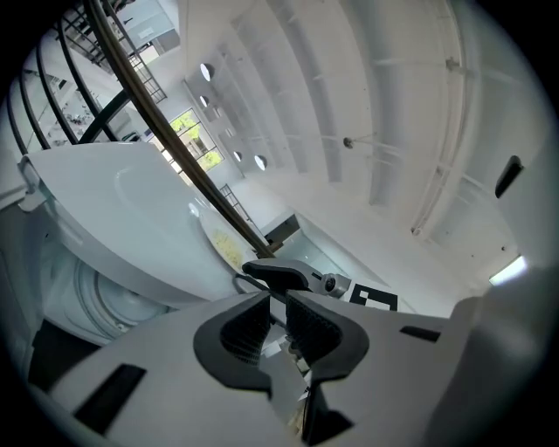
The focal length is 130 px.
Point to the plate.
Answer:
[219, 243]

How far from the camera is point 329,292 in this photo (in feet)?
0.506

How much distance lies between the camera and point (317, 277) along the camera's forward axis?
0.617 feet

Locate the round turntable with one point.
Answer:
(100, 297)

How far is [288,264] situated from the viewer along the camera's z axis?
196 millimetres
